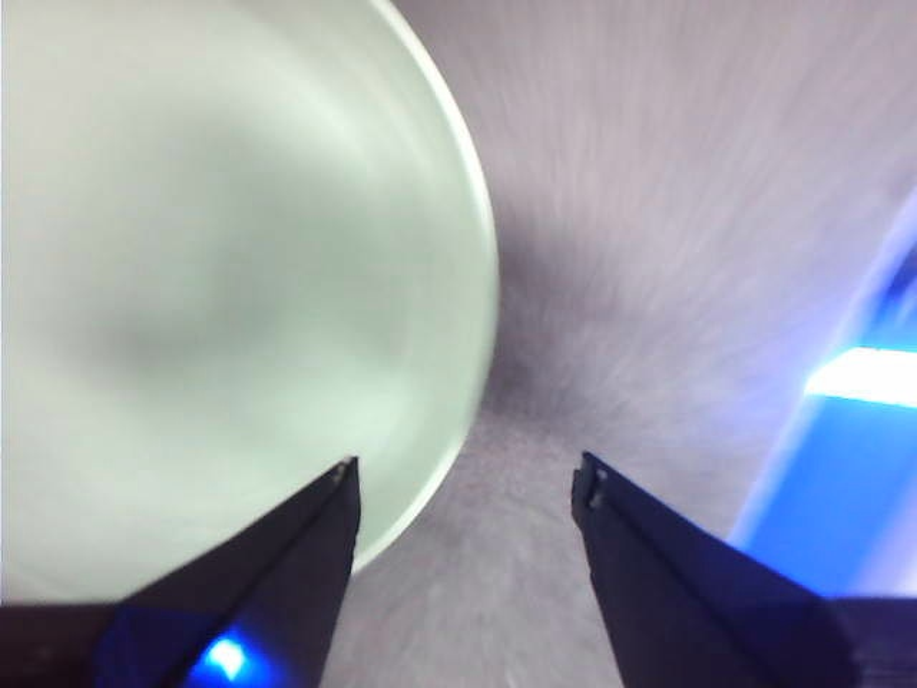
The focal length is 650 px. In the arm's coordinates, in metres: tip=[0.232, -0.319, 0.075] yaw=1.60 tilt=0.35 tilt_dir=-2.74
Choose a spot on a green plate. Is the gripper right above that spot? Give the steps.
Green plate: at (217, 287)
Going straight down, the gripper lands at: (498, 424)
Offset right in the image: about -0.084 m
Offset up in the image: about 0.042 m
Image right, in the arm's axes = (cos(yaw), sin(yaw)) = (cos(1.60), sin(1.60)) = (-0.029, 1.000)
Image up, in the arm's axes = (-sin(yaw), cos(yaw)) = (-1.000, -0.029)
Move = offset right * image right + offset up * image up = -0.084 * (-0.029, 1.000) + 0.042 * (-1.000, -0.029) = (-0.040, -0.085) m
Target = tip + move = (0.232, -0.319) + (-0.040, -0.085) = (0.192, -0.404) m
Length of the move = sqrt((-0.040)^2 + (-0.085)^2) = 0.094 m
Lined up (within 0.02 m)? 0.094 >= 0.02, so no
